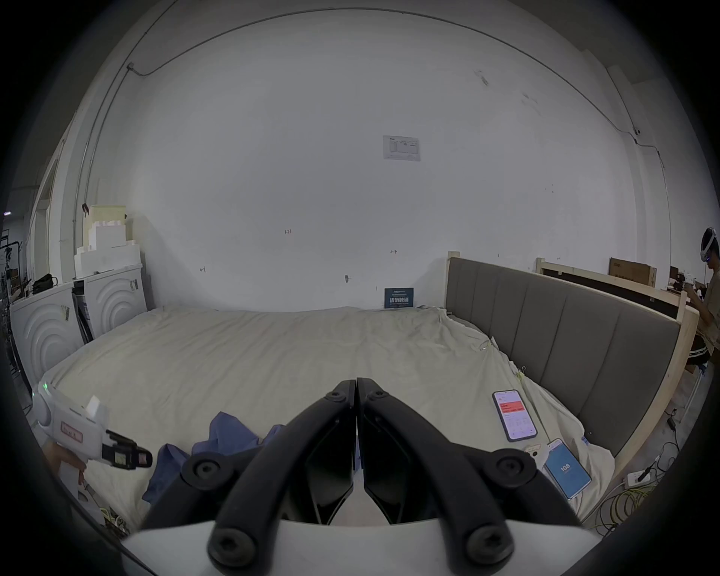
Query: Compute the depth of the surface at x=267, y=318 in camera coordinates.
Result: About 1.039 m.
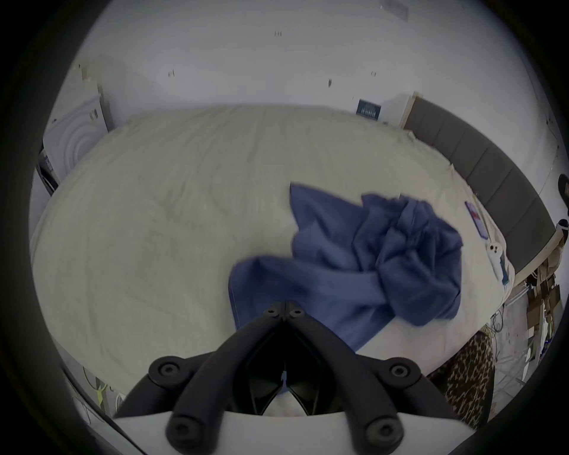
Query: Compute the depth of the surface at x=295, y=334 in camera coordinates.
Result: About 0.075 m.
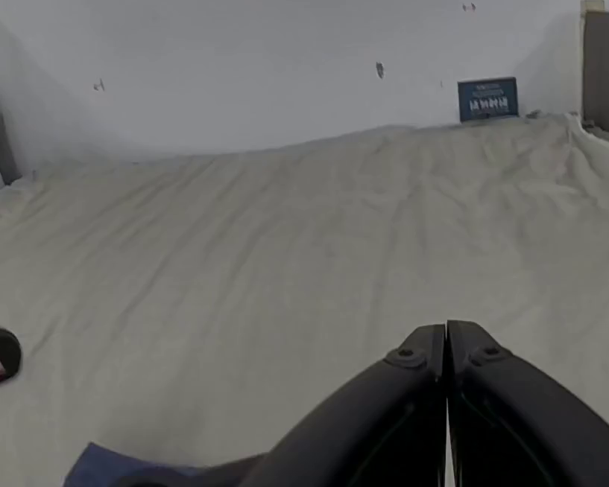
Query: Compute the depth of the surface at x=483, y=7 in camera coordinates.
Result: About 0.948 m.
